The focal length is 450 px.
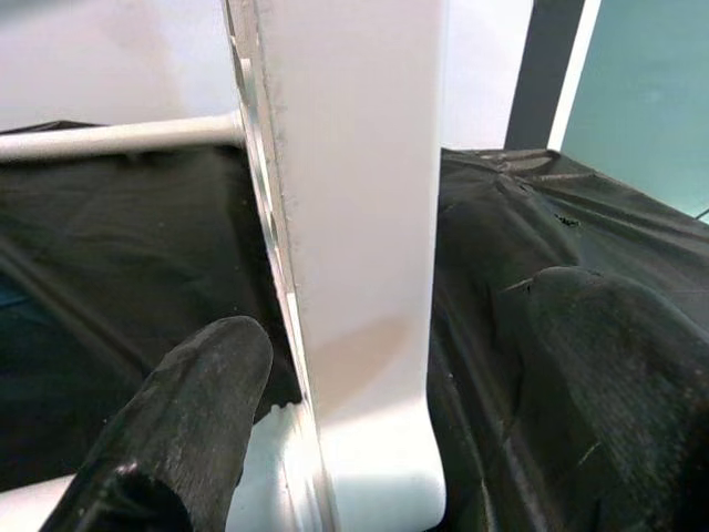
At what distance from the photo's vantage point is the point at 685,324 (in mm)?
69

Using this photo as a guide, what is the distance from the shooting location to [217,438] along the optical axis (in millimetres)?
71

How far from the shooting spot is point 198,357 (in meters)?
0.076

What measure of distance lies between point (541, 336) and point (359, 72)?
0.067 meters

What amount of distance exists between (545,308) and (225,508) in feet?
0.237

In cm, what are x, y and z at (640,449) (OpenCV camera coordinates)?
(4.2, 2.8, 6.6)

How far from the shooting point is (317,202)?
0.334ft

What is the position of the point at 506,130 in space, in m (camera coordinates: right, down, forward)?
(0.239, -0.207, 0.708)

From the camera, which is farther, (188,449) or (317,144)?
(317,144)

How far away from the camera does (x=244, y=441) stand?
0.081 meters

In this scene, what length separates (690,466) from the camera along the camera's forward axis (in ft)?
0.199

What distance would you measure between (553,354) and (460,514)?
109 mm

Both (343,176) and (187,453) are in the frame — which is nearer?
(187,453)

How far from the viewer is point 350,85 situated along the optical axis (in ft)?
0.286

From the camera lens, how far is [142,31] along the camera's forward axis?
477 mm

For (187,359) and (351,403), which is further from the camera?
(351,403)

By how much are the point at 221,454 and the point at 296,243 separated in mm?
50

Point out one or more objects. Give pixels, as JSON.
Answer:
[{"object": "white table leg", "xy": [355, 222]}]
